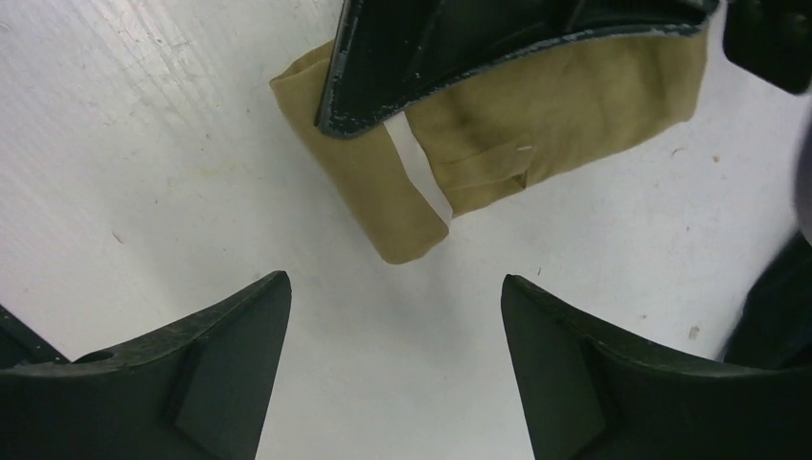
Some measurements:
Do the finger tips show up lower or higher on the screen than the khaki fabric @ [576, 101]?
lower
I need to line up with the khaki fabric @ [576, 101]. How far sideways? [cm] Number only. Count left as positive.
-8.1
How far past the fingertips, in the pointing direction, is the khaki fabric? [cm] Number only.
8.1
